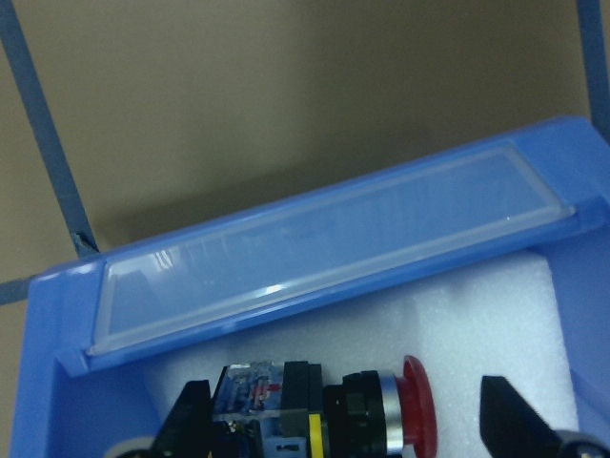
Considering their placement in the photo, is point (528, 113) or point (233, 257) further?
point (528, 113)

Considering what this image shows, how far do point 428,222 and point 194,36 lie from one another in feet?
0.405

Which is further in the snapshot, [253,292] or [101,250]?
[101,250]

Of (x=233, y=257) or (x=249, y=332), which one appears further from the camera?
(x=249, y=332)

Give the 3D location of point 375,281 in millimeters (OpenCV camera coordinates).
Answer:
(20, 16, 136)

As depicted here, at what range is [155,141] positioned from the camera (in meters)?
0.190

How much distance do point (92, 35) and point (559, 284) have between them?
0.704 ft

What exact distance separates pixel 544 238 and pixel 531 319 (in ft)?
0.200

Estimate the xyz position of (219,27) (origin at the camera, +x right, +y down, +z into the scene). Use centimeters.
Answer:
(-3.7, -8.3, 18.3)

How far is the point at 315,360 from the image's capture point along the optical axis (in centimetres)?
18.3

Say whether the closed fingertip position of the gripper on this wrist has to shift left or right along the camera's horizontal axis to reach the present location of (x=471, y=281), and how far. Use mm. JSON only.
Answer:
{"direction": "right", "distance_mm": 55}

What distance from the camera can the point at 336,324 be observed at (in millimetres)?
183

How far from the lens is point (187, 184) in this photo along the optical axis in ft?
0.638

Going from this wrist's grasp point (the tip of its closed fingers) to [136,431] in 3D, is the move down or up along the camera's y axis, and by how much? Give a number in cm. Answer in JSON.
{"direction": "down", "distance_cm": 1.9}

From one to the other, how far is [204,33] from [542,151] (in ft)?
0.452

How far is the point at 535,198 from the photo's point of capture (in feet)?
0.448

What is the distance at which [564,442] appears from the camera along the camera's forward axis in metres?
0.107

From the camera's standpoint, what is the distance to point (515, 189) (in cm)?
13.9

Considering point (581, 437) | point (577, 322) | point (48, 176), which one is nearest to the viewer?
point (581, 437)

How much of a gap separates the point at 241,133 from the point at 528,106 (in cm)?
12.6

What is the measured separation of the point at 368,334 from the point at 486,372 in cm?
5.2

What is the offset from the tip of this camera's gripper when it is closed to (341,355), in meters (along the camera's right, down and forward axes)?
(0.002, -0.006, 0.023)

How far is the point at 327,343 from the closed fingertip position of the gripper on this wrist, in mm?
25

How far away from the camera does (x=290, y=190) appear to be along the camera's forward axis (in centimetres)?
19.7

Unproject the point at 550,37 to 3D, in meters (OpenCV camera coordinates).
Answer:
(0.103, -0.081, 0.187)

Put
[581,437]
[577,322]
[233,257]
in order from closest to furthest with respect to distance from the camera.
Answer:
[581,437]
[233,257]
[577,322]

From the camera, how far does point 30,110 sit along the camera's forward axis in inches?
7.34
